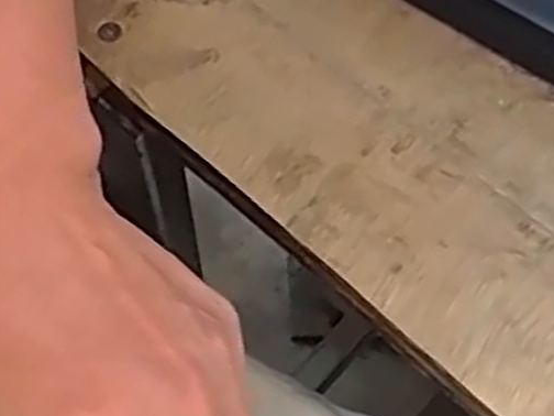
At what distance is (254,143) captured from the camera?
10.40 inches

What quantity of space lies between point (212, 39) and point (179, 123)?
0.035m

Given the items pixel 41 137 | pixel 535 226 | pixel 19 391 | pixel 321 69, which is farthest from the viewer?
pixel 321 69

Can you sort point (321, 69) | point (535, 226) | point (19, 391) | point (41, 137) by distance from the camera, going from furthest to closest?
point (321, 69) → point (535, 226) → point (41, 137) → point (19, 391)

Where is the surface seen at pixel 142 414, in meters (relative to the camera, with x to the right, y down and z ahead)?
(-0.028, 0.043, 0.191)

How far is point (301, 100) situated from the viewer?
0.272 meters

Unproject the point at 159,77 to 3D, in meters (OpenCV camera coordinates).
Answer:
(-0.037, -0.042, 0.274)

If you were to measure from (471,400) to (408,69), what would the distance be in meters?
0.107

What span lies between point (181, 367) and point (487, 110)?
0.424ft

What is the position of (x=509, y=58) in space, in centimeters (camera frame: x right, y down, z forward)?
(7.8, -5.0, 27.6)

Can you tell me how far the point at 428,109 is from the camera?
10.60 inches

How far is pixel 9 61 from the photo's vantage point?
0.230 metres

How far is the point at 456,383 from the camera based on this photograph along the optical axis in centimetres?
23.3

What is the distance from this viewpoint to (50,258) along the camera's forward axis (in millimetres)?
208

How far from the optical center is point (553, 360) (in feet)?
0.761

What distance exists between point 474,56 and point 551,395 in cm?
11.4

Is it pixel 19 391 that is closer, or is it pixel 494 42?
pixel 19 391

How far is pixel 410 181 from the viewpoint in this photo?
0.845ft

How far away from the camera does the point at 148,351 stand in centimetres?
20.2

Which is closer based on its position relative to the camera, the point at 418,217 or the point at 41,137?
the point at 41,137

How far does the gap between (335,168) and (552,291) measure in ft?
0.241

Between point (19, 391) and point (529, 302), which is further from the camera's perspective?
point (529, 302)

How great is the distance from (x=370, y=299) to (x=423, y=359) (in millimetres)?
22
